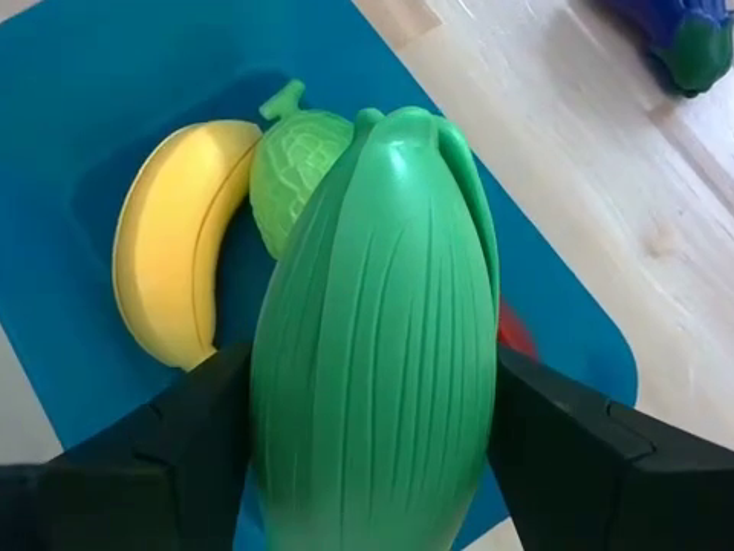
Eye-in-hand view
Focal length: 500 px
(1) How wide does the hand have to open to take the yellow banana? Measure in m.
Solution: 0.032m
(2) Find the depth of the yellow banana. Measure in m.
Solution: 0.163m
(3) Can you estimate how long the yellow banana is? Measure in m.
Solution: 0.078m
